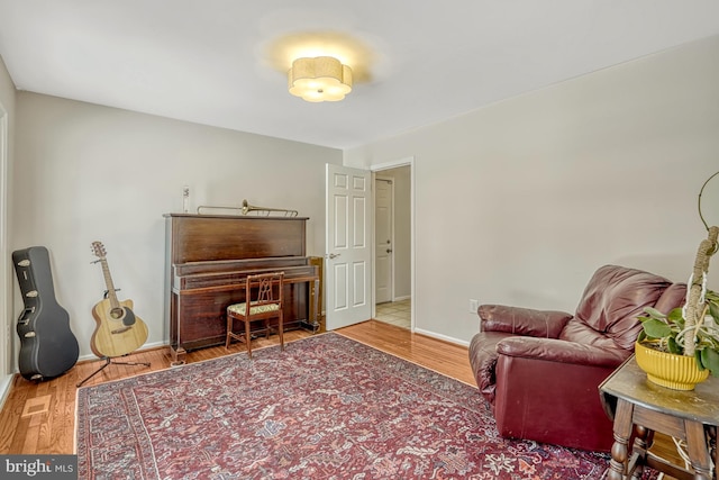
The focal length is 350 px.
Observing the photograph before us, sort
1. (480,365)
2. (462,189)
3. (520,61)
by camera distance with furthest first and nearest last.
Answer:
(462,189) > (520,61) > (480,365)

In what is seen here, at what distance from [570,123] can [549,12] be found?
113 cm

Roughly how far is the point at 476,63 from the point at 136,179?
10.6ft

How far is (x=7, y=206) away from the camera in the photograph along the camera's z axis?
8.57 feet

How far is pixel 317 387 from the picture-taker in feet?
8.60

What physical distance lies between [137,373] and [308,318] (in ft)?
6.09

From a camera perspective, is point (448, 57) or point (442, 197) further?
point (442, 197)

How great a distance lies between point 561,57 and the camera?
2402 millimetres

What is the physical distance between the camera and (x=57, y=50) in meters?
2.27

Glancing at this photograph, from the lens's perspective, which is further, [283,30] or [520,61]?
[520,61]

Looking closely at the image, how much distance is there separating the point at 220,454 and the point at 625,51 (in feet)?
11.4

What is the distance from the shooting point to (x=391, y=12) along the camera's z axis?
6.19 ft

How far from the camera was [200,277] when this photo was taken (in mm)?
3270

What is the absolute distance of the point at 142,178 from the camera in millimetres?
3471

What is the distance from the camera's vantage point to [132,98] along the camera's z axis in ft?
10.1

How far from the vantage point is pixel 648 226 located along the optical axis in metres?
2.40

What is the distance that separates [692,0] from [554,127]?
1.12 m

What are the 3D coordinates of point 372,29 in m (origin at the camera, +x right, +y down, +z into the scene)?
(0.08, -1.22, 2.04)

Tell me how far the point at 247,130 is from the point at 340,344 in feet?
8.73

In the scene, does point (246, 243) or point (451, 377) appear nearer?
point (451, 377)

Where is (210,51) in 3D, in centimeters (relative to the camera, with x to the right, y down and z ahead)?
(-97, -123, 228)

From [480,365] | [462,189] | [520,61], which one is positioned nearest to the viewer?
[480,365]

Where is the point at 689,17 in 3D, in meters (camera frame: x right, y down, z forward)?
(1.83, -1.23, 1.95)
